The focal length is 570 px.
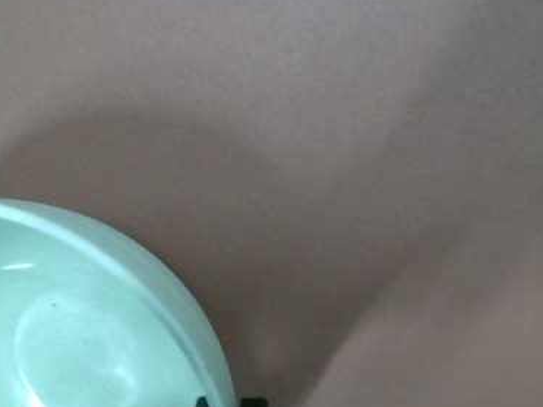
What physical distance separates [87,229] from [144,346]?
50 mm

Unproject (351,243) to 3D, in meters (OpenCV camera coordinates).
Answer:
(0.026, 0.013, 0.181)

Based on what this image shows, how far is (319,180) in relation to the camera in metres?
0.178

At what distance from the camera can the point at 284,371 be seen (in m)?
0.190

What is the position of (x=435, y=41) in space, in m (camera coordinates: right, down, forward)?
(0.048, -0.048, 0.168)

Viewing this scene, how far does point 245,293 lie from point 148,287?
5.5cm

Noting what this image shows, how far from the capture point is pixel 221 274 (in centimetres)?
18.6

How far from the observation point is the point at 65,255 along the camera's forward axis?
0.568ft

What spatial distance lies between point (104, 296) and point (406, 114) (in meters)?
0.110

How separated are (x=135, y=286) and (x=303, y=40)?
8.9 centimetres

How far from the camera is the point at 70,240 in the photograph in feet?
0.442

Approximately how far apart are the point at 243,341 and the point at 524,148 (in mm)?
108

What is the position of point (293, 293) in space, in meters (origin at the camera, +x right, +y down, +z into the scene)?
(0.007, 0.030, 0.185)

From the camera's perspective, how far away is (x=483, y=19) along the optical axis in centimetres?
16.6

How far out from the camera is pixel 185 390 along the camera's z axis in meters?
0.184

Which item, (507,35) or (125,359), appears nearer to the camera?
(507,35)

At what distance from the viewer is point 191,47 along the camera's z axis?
17.5 centimetres

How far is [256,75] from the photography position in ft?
0.573

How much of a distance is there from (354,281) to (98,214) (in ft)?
0.285

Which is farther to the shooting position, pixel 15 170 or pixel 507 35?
pixel 15 170
